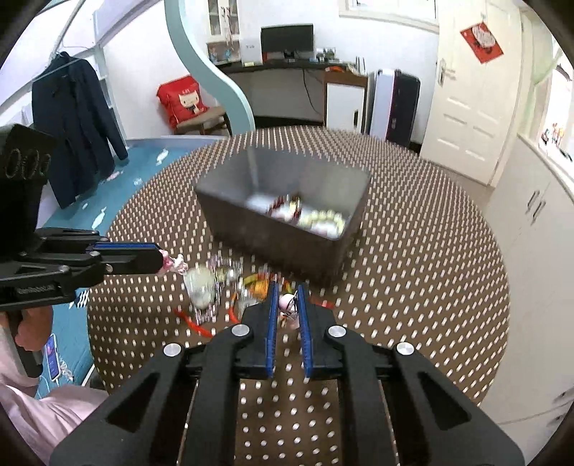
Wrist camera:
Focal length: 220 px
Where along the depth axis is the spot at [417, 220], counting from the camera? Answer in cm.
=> ~24.1 cm.
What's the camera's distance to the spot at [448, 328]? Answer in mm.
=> ~147 mm.
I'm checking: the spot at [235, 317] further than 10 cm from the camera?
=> Yes.
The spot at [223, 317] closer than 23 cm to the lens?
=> Yes.
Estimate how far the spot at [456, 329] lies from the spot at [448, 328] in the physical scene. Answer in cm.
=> ~1.0 cm.
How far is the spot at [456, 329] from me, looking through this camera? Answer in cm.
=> ~14.4 cm.
